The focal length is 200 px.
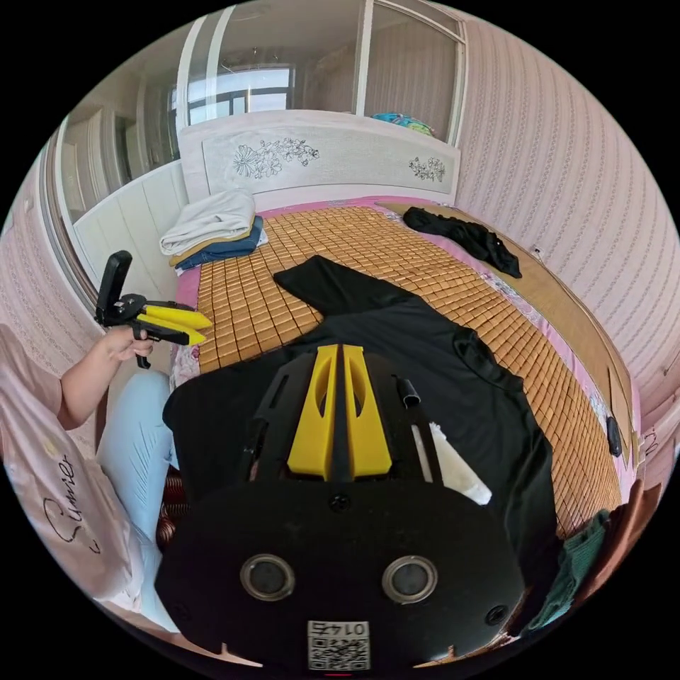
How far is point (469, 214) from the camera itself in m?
1.530

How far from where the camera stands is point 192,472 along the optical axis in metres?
0.271

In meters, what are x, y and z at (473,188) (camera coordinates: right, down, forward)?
(1.313, -1.573, 1.339)

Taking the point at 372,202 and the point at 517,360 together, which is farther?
the point at 372,202

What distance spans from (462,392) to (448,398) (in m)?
0.046

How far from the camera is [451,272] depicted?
2.240 feet

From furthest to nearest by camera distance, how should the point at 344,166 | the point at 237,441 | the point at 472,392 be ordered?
the point at 344,166 > the point at 472,392 > the point at 237,441

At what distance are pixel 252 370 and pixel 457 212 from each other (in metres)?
2.122

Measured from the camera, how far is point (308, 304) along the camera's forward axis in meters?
0.515

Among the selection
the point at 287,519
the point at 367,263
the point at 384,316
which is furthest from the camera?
the point at 367,263

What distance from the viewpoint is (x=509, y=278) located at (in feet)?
2.544

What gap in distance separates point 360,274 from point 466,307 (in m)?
0.363

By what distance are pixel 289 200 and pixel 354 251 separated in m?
0.750

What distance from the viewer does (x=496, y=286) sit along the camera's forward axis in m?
0.703

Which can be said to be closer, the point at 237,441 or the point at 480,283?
the point at 237,441

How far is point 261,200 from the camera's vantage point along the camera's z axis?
96.6cm

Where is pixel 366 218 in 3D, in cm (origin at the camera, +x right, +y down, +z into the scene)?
(14.2, -72.9, 99.1)

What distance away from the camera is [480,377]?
1.359 ft

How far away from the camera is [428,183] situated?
1.337 meters

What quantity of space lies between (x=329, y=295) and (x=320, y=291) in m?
0.032

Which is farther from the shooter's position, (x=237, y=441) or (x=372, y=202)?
(x=372, y=202)

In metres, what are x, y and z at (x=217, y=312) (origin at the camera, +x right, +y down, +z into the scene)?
(-0.349, -0.099, 0.492)

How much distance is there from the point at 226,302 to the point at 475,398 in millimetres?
696
